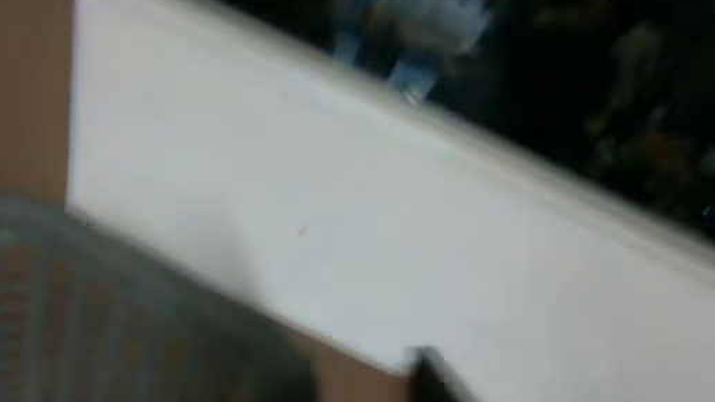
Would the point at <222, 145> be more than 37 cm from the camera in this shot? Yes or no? yes
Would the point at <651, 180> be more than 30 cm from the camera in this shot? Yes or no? yes
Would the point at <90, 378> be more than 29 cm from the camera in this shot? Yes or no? yes
